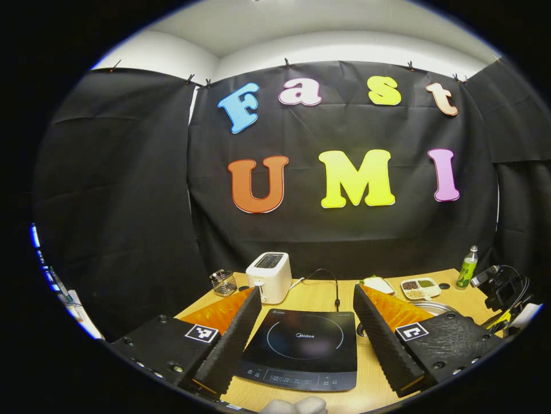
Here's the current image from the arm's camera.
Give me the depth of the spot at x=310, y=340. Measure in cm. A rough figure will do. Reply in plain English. Seen from the camera, the spot at x=310, y=340 lies at a depth of 33 centimetres.
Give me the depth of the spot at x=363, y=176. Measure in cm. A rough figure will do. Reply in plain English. Seen from the camera, the spot at x=363, y=176 lies at a depth of 73 centimetres.
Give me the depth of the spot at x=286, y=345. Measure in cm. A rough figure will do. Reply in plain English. Seen from the camera, the spot at x=286, y=345 lies at a depth of 32 centimetres.
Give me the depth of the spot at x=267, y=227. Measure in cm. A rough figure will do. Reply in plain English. Seen from the camera, the spot at x=267, y=227 lies at a depth of 86 centimetres.
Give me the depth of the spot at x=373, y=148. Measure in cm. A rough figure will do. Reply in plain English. Seen from the camera, the spot at x=373, y=148 lies at a depth of 72 centimetres.
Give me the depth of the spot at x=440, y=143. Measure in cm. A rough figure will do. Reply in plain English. Seen from the camera, the spot at x=440, y=143 lies at a depth of 58 centimetres.
